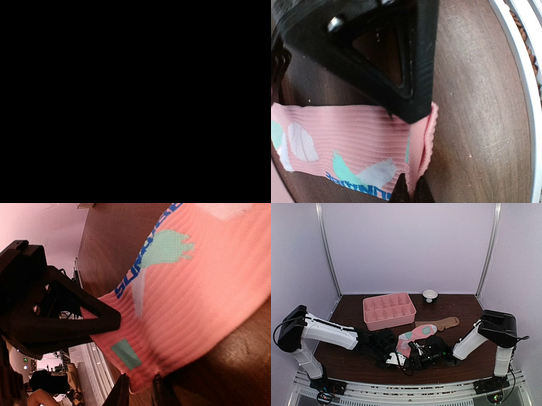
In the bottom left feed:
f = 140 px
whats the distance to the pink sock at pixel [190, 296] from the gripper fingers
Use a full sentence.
From the fingertips, the distance to the pink sock at pixel [190, 296] comes to 6.8 centimeters.
